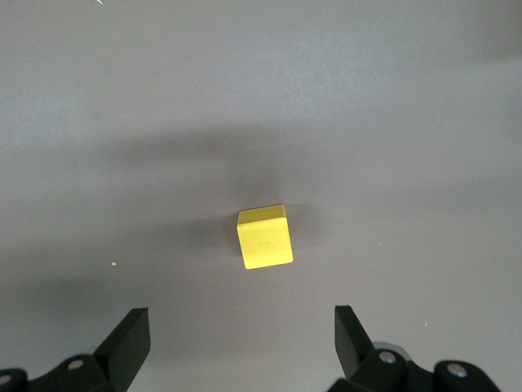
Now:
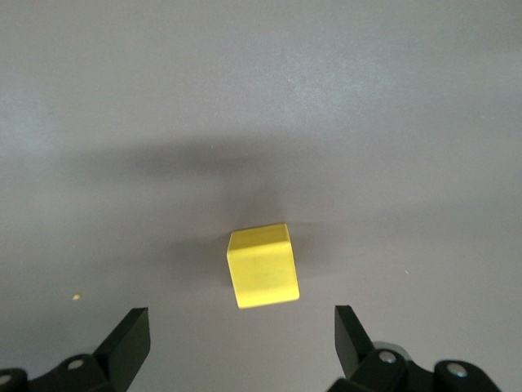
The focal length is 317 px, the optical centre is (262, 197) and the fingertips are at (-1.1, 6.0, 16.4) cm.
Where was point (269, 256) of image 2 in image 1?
[269, 228]
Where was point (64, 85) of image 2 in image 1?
[106, 91]
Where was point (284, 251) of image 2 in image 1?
[281, 225]
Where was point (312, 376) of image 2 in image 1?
[304, 329]
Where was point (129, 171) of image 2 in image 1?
[155, 160]
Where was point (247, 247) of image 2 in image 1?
[252, 222]
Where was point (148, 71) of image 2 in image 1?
[172, 76]
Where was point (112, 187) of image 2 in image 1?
[142, 173]
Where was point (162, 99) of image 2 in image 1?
[183, 98]
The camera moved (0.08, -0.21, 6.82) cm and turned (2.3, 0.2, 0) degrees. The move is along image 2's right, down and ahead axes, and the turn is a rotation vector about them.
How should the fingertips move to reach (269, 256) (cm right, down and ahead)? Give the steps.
Match in image 1: (269, 228)
Lens distortion: small
Corrected for the turn = (269, 228) rotated by (-2.3, -0.2, 0) degrees = (268, 241)
Shift in y = 241 - 256 = -15 px
Pixels from centre = 241 - 197 = 44 px
Depth = (focal length * move down - pixels from centre * move ahead) / shift = (317 * (-0.21) - 44 * 6.82) / (-15) = (-66.57 - 300.08) / (-15) = -366.65 / (-15) = 24.4 cm
Right of the camera = (x - centre x) * depth / focal length = (269 - 262) * 24.4 / 317 = 0.5 cm
Down from the camera = (y - centre y) * depth / focal length = (256 - 197) * 24.4 / 317 = 4.5 cm
From the fingertips = (right, down, depth) - fingertips = (0.5, 4.5, 24.4) - (-1.1, 6.0, 16.4) = (1.6, -1.5, 8.0) cm
If I closed now, would that point be between the fingertips? no
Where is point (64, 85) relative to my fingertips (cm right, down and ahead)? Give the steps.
Match in image 1: (106, 91)
Lens distortion: small
Corrected for the turn = (106, 91) rotated by (-2.3, -0.2, 0) degrees = (107, 105)
Shift in x = 107 - 64 = 43 px
Pixels from centre = 107 - 262 = -155 px
Depth = (focal length * move right - pixels from centre * move ahead) / shift = (317 * 0.08 - (-155) * 6.82) / 43 = (25.36 - (-1057.1)) / 43 = 1082.46 / 43 = 25.2 cm
Right of the camera ~ -16.0 cm
Down from the camera ~ -9.1 cm
From the fingertips = (right, down, depth) - fingertips = (-16.0, -9.1, 25.2) - (-1.1, 6.0, 16.4) = (-14.9, -15.1, 8.8) cm
If I closed now, would that point be between the fingertips? no
